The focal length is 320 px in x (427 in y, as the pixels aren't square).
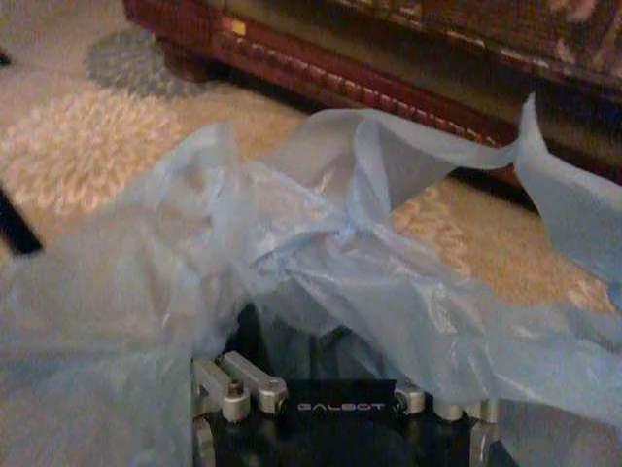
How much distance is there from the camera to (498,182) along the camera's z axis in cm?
79.7

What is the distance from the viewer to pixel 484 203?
2.437ft

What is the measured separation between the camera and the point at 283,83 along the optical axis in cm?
72.5

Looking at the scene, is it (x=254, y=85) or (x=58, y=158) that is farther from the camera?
(x=254, y=85)

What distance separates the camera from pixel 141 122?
2.291 ft

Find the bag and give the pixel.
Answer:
(321, 244)

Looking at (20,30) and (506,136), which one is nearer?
(506,136)

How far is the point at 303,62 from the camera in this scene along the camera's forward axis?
69.0cm

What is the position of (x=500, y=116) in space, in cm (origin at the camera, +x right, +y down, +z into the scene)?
(36.9, -18.5, 62.5)

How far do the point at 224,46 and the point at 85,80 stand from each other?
35.2cm

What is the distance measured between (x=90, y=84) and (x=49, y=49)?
0.576 feet

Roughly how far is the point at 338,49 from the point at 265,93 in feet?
0.823

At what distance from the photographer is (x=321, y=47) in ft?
2.212

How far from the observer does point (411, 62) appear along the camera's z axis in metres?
0.630

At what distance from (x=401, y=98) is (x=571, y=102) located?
0.302 metres

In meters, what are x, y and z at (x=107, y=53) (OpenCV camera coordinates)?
(-0.552, -0.372, 0.832)

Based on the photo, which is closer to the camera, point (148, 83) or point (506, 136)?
point (506, 136)

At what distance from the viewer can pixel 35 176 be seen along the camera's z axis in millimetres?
553
